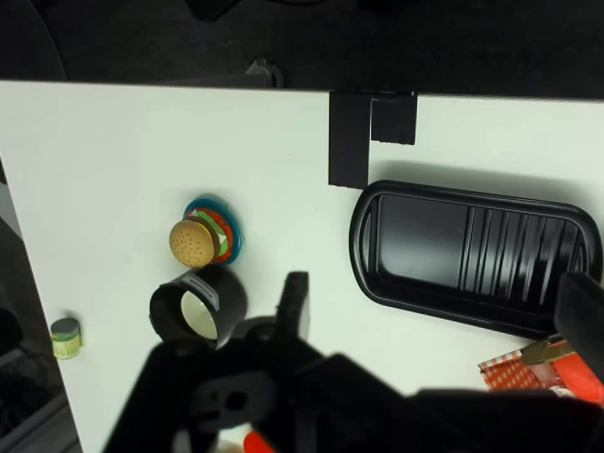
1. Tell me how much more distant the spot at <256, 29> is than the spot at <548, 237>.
Approx. 98.2 centimeters.
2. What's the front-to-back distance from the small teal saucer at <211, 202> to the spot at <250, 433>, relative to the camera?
Approx. 12.7 centimeters.
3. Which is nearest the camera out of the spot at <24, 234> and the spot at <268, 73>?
The spot at <24, 234>.
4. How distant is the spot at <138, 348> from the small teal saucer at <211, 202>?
Approx. 36.8 centimeters.
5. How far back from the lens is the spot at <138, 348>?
Approx. 84.6 centimeters.
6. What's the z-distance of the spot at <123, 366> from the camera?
Approx. 88.7 centimeters.
